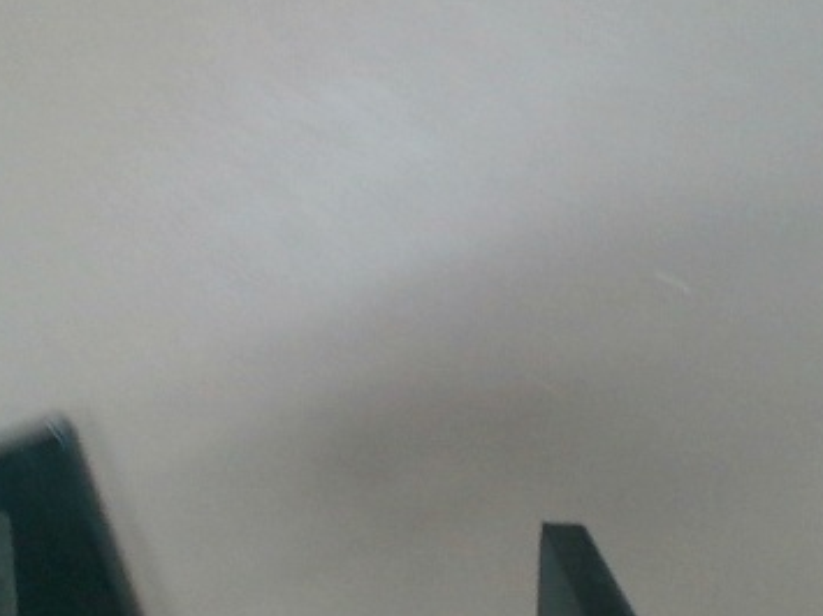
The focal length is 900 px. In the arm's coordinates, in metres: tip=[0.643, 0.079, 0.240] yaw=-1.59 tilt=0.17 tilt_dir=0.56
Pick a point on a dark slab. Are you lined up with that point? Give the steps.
Dark slab: pixel (54, 589)
Where the gripper would land: (367, 363)
Gap right in the image ≈ -0.147 m
Gap up in the image ≈ -0.105 m
Image right, in the arm's axes = (cos(yaw), sin(yaw)) = (cos(-1.59), sin(-1.59)) = (-0.019, -1.000)
Image up, in the arm's axes = (-sin(yaw), cos(yaw)) = (1.000, -0.019)
Move = gap right × image right + gap up × image up = -0.147 × (-0.019, -1.000) + (-0.105) × (1.000, -0.019) = (-0.102, 0.149) m
Goal = tip + move = (0.643, 0.079) + (-0.102, 0.149) = (0.541, 0.228) m
Length of the move = √((-0.102)² + 0.149²) = 0.181 m
Lined up (within 0.02 m)? 0.181 ≥ 0.02, so no
